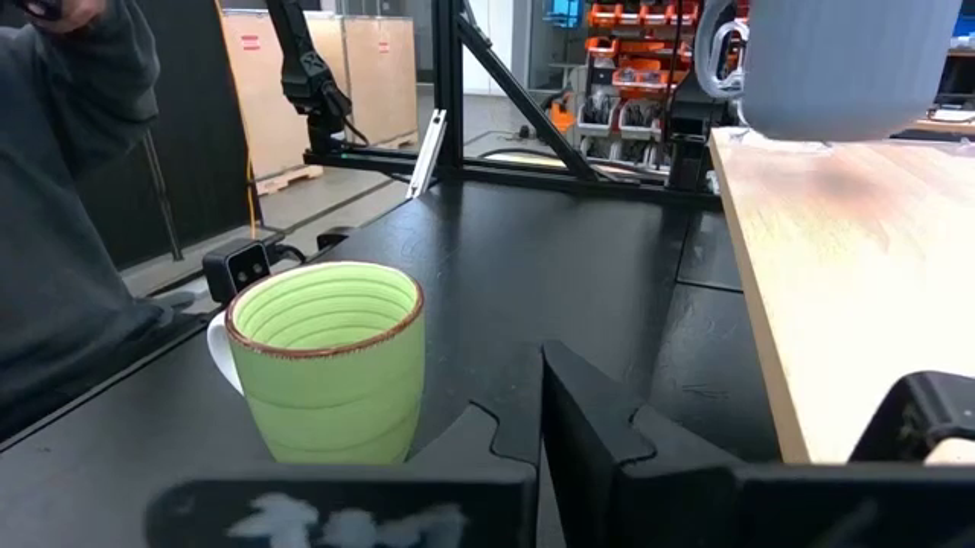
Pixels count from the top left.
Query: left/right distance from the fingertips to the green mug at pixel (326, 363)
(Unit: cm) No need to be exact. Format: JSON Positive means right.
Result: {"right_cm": -8}
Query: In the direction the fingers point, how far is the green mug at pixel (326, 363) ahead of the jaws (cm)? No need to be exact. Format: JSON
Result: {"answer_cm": 9}
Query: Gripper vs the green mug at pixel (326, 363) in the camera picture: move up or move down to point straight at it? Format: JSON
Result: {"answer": "down"}
